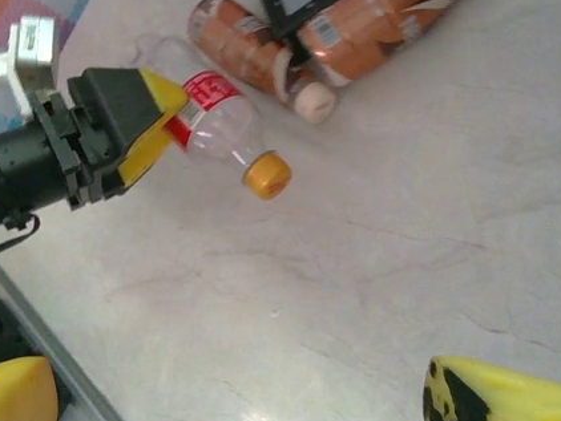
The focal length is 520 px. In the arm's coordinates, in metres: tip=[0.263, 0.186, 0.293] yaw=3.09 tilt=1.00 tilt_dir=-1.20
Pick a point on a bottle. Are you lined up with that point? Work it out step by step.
Bottle: pixel (398, 5)
Spot straight below the gripper: (496, 406)
Error right in the picture ≈ -0.006 m
Error up in the picture ≈ 0.268 m
Picture right, in the arm's axes = (cos(yaw), sin(yaw)) = (cos(3.09), sin(3.09)) = (-0.999, 0.052)
Picture up, in the arm's axes = (-sin(yaw), cos(yaw)) = (-0.052, -0.999)
Move = error right × picture right + error up × picture up = -0.006 × (-0.999, 0.052) + 0.268 × (-0.052, -0.999) = (-0.008, -0.268) m
New position = tip + move = (0.263, 0.186) + (-0.008, -0.268) = (0.255, -0.082) m
Length of the move = √((-0.008)² + (-0.268)²) = 0.268 m
Lined up (within 0.02 m)? 0.268 ≥ 0.02, so no
